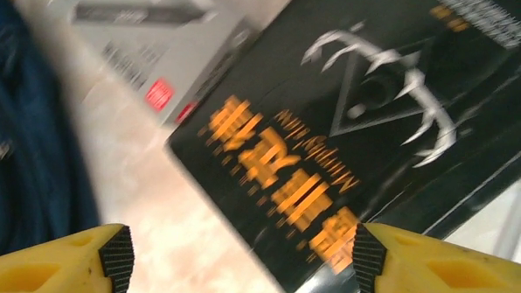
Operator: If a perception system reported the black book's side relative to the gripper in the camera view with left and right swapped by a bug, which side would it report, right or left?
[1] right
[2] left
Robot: 2
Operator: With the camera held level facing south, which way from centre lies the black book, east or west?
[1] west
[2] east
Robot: 1
